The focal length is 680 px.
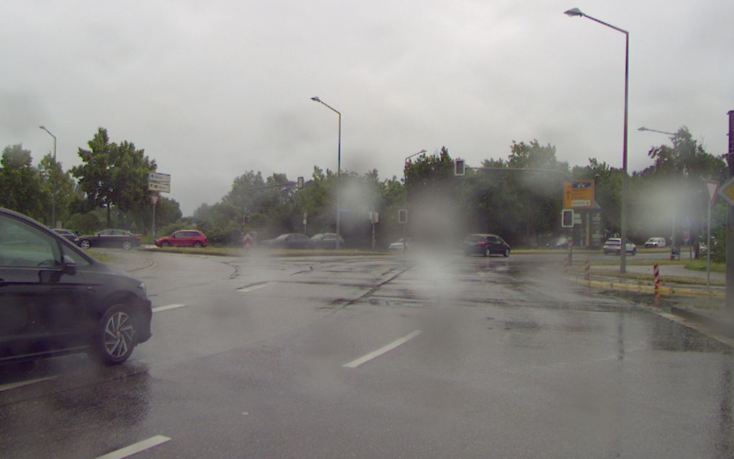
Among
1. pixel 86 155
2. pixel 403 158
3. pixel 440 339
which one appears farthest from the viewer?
pixel 403 158

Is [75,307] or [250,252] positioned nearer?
[75,307]

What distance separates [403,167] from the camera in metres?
78.5

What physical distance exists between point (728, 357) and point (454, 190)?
68077mm

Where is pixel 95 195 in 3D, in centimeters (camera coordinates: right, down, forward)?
(-2515, -297, 5953)

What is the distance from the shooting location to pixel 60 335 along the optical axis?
19.1ft

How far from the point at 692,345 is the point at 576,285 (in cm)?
1222

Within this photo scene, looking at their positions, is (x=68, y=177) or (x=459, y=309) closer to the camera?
(x=459, y=309)

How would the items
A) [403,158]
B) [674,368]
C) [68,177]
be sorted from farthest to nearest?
1. [403,158]
2. [68,177]
3. [674,368]

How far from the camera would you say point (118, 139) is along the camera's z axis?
58659mm

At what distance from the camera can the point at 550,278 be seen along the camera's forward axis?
27235 millimetres

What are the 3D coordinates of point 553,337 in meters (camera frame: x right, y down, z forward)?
(10.36, 5.91, 40.52)

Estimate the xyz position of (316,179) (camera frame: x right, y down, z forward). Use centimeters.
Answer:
(-532, -496, 6962)

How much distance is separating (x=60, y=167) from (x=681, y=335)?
68768 millimetres

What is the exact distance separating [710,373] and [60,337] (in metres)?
10.3

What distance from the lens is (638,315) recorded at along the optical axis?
21489 millimetres

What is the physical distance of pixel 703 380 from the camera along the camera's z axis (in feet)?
39.0

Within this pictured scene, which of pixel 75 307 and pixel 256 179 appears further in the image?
pixel 256 179

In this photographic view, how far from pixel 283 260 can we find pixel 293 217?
119 ft

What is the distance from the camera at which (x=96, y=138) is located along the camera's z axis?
5776cm

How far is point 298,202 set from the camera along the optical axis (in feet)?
232

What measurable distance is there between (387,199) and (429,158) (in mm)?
7597

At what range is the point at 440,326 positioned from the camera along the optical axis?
10179mm
